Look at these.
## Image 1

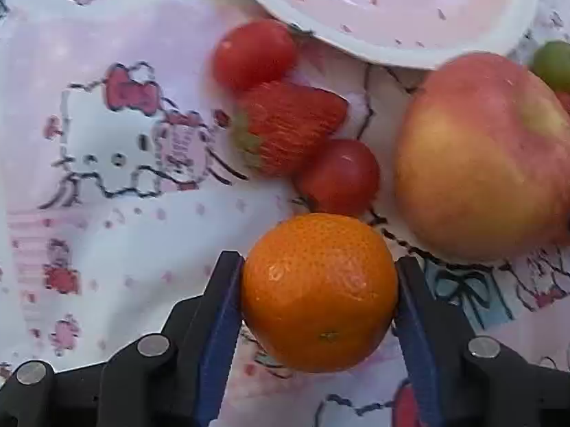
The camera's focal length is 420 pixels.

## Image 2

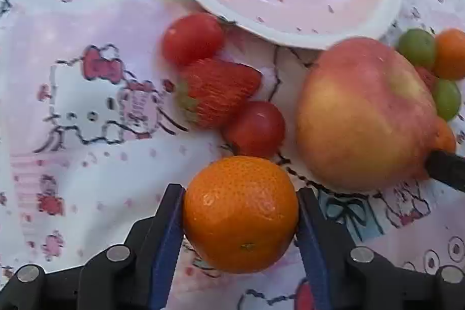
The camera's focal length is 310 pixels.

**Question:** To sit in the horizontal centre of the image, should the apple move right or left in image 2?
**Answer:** left

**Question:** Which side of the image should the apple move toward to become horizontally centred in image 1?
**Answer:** left

